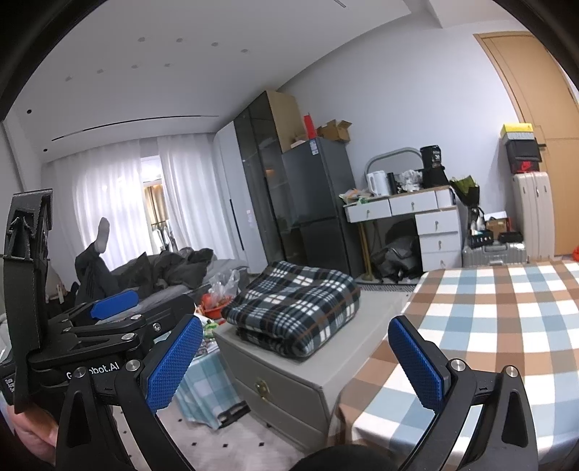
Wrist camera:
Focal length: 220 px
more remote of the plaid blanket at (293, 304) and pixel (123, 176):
Pixel (123, 176)
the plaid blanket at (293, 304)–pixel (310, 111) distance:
2.3 m
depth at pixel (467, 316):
0.4 m
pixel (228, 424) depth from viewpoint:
0.6 m
